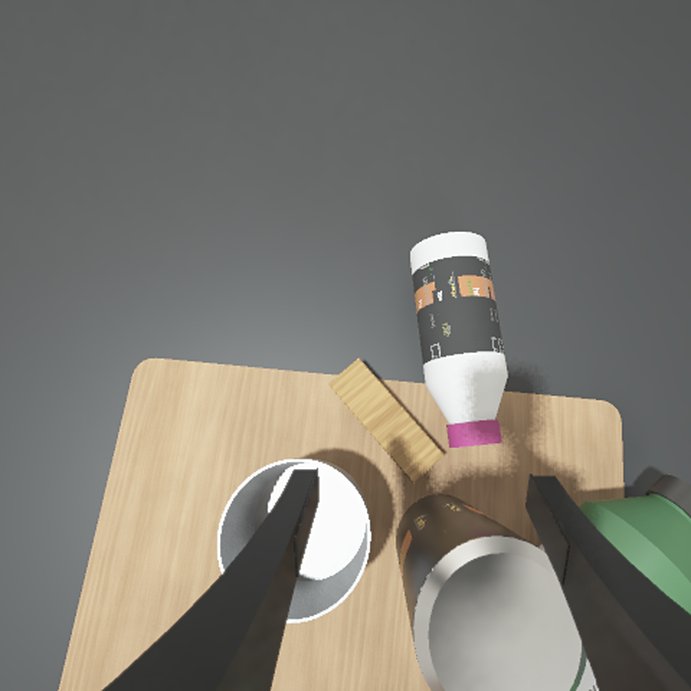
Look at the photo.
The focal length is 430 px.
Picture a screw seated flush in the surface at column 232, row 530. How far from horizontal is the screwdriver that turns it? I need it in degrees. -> 1°
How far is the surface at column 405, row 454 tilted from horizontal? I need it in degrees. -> 0°
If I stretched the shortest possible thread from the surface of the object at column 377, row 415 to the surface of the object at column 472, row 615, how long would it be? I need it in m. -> 0.01 meters
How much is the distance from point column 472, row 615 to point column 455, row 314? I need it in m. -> 0.15 meters
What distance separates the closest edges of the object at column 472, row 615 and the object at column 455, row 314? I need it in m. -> 0.03 meters
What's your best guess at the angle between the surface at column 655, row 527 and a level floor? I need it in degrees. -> 45°
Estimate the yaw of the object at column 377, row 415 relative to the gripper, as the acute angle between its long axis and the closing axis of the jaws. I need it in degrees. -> 47°
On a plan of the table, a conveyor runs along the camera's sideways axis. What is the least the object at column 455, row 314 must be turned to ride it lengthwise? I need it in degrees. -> 86°
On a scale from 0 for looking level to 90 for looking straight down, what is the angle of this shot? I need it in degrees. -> 76°
